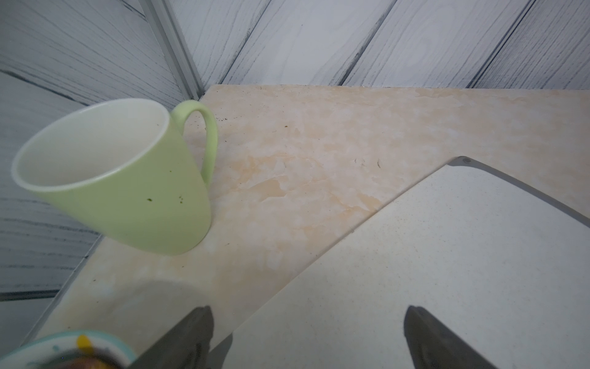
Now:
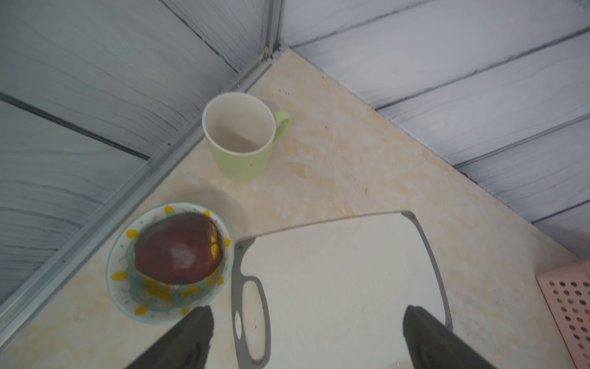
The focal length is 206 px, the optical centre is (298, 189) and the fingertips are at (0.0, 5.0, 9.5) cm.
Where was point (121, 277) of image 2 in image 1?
out of view
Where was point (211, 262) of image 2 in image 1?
out of view
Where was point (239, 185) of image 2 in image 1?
[184, 256]
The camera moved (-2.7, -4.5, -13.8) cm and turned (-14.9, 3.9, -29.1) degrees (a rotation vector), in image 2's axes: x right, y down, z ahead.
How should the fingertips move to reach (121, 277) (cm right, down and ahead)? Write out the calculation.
Same point in image 1: out of view, so can't triangulate
Estimated depth ≈ 20.4 cm
Right of the camera ≈ -17.7 cm
Down from the camera ≈ 8.1 cm
From the fingertips = (right, down, depth) − fingertips = (-17.7, 8.1, 20.4) − (0.0, 5.0, 9.5) = (-17.7, 3.1, 10.9) cm
Would the fingertips close on that exact spot? no
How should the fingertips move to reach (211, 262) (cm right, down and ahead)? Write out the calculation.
Same point in image 1: out of view, so can't triangulate
Estimated depth ≈ 22.0 cm
Right of the camera ≈ -9.3 cm
Down from the camera ≈ 7.2 cm
From the fingertips = (right, down, depth) − fingertips = (-9.3, 7.2, 22.0) − (0.0, 5.0, 9.5) = (-9.3, 2.2, 12.5) cm
Would the fingertips close on that exact spot? no
